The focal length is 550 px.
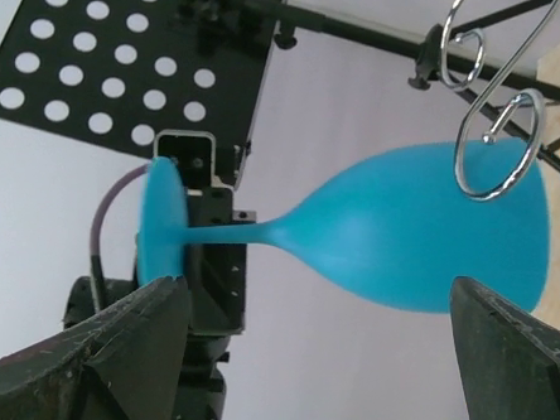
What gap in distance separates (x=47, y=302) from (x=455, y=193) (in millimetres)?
729

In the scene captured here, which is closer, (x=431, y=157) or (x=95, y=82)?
(x=431, y=157)

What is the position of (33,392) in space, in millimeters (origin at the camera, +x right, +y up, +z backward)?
(-33, -25, -76)

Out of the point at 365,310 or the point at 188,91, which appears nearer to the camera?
the point at 188,91

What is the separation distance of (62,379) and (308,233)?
16.5cm

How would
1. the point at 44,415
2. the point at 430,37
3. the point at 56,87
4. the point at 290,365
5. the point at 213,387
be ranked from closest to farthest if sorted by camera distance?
the point at 44,415, the point at 213,387, the point at 56,87, the point at 430,37, the point at 290,365

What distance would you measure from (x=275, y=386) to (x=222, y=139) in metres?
0.41

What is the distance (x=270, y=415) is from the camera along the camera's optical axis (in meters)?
0.81

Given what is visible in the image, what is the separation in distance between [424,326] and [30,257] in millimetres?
601

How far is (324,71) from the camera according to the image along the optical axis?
0.93 m

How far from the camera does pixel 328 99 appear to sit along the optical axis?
91.9cm

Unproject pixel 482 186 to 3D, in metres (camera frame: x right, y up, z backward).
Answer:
(0.084, 0.010, -0.218)

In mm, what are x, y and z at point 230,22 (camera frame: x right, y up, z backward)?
(-55, 215, -631)

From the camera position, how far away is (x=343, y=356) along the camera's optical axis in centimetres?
83.2

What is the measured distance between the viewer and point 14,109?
555 mm

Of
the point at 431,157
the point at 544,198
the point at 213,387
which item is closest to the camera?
the point at 544,198

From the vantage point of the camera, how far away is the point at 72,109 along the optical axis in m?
0.57

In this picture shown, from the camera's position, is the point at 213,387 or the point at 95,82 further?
the point at 95,82

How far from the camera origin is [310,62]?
0.93m

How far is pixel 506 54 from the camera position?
0.91 meters

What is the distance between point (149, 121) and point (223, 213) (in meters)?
0.26

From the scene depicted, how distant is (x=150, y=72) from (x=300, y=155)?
1.134 ft

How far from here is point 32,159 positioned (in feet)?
2.80
